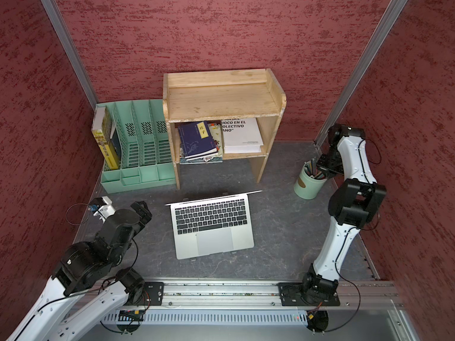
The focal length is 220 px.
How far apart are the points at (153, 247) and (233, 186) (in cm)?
44.6
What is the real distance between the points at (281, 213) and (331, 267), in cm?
33.7
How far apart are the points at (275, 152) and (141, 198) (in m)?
0.741
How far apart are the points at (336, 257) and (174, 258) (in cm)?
54.7
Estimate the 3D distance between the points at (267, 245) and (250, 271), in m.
0.124
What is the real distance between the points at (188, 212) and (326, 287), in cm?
50.4
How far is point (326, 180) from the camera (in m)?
0.901
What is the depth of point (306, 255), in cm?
84.5
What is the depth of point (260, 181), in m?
1.051
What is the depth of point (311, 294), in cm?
69.4
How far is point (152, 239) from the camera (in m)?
0.881
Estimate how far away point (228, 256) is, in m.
0.841
